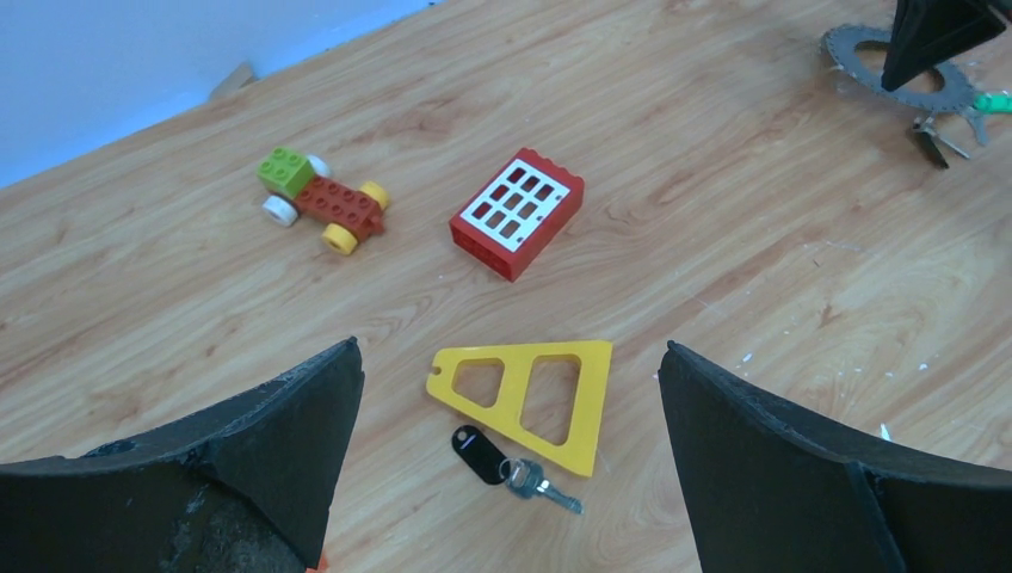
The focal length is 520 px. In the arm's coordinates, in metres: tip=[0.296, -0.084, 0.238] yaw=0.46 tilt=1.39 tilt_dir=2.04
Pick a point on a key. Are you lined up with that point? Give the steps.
Key: at (529, 484)
Where the gripper would land if lowered vertically: (535, 475)
Gap right in the image ≈ -0.004 m
Gap up in the image ≈ -0.006 m
Image right, in the arm's axes = (cos(yaw), sin(yaw)) = (cos(0.46), sin(0.46)) = (0.896, 0.444)
Image up, in the arm's axes = (-sin(yaw), cos(yaw)) = (-0.444, 0.896)
Move = gap right × image right + gap up × image up = -0.004 × (0.896, 0.444) + (-0.006) × (-0.444, 0.896) = (-0.001, -0.007) m
Target = tip + move = (0.296, -0.084) + (-0.001, -0.007) = (0.295, -0.091) m
Length of the move = √((-0.001)² + (-0.007)²) = 0.007 m
Lined up (within 0.02 m)? 0.007 < 0.02, so yes
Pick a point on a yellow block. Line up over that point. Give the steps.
Yellow block: at (574, 454)
Where the gripper would land if lowered vertically: (535, 475)
Gap right in the image ≈ 0.027 m
Gap up in the image ≈ 0.011 m
Image right, in the arm's axes = (cos(yaw), sin(yaw)) = (cos(0.46), sin(0.46)) = (0.896, 0.444)
Image up, in the arm's axes = (-sin(yaw), cos(yaw)) = (-0.444, 0.896)
Move = gap right × image right + gap up × image up = 0.027 × (0.896, 0.444) + 0.011 × (-0.444, 0.896) = (0.019, 0.022) m
Target = tip + move = (0.296, -0.084) + (0.019, 0.022) = (0.315, -0.062) m
Length of the move = √(0.019² + 0.022²) = 0.029 m
Lined up before moving (within 0.02 m)? 0.029 ≥ 0.02, so no
